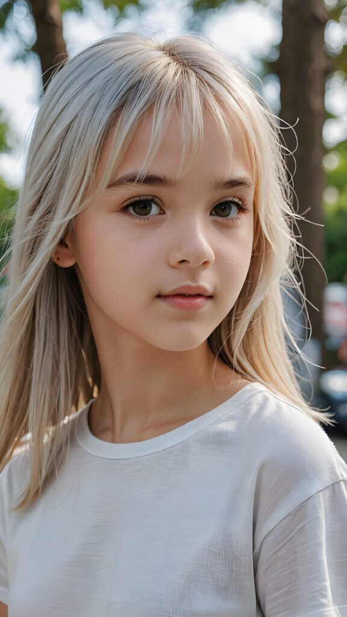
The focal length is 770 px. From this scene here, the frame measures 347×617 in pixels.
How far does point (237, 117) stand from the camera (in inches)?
67.4

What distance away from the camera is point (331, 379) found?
8.59 meters

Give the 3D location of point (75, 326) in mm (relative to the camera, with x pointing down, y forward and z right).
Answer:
(51, 2197, -282)

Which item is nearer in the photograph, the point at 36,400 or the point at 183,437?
the point at 183,437

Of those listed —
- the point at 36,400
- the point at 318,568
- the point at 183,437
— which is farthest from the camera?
the point at 36,400

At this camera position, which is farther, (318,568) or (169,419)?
(169,419)

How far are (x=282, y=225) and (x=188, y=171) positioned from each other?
436 mm

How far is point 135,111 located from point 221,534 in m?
0.90

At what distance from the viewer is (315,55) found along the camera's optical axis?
4586 millimetres

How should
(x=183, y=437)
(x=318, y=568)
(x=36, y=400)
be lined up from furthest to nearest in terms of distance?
(x=36, y=400) → (x=183, y=437) → (x=318, y=568)

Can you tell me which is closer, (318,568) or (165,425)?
(318,568)

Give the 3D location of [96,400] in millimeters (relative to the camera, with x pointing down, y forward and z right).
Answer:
(260, 2162, -218)

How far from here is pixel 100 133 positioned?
1.69 metres

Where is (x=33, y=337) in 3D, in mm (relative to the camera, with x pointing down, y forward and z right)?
(81, 2135, -389)

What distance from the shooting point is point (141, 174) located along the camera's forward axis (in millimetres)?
1626

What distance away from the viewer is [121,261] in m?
1.67

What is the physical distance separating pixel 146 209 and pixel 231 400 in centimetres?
47

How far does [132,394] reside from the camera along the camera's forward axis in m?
1.95

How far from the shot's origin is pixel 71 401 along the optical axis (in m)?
2.21

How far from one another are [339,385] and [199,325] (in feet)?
23.0

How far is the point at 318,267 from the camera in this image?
17.4ft

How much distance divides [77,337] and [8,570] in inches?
25.8

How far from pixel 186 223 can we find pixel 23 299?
589mm
